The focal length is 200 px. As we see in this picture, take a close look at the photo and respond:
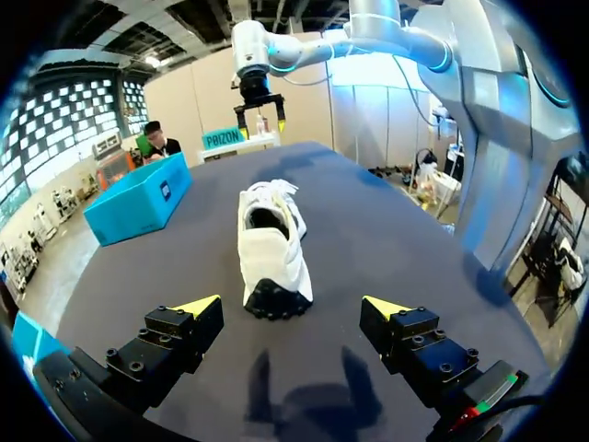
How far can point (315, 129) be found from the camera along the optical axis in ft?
6.832

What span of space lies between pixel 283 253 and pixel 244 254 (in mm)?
39

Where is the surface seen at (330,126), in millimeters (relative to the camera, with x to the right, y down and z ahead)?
(450, -1171, 2064)

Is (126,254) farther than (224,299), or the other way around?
(126,254)

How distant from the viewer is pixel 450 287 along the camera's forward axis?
213 mm

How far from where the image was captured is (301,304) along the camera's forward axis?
0.731ft

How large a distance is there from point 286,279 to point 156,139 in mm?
2134

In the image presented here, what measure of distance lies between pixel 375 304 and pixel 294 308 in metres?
0.149

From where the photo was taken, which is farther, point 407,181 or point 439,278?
point 407,181

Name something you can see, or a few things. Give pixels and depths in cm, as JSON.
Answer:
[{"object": "shoe", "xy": [269, 250], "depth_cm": 18.0}]

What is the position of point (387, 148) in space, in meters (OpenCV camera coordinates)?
(1.295, -1.046, 2.279)

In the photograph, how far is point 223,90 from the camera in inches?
70.89

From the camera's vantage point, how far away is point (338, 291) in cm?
25.3

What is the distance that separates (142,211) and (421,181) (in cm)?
248.9

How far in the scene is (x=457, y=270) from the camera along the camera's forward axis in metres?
0.234

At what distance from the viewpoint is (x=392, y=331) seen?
0.222 ft

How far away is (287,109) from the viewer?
193.7cm

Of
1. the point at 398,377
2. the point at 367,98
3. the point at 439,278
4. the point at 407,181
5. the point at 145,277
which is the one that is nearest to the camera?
the point at 398,377
